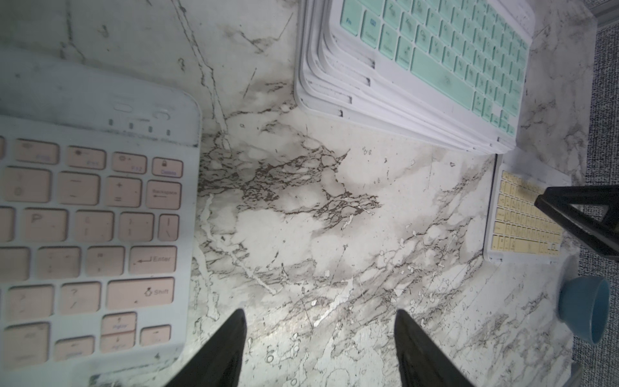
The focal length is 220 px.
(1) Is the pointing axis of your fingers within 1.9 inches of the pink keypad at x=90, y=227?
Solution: No
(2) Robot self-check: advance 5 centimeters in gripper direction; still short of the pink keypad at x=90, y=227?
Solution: No
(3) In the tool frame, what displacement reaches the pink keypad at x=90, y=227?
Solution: 4.4 inches to the left, 1.1 inches up and 1.0 inches forward
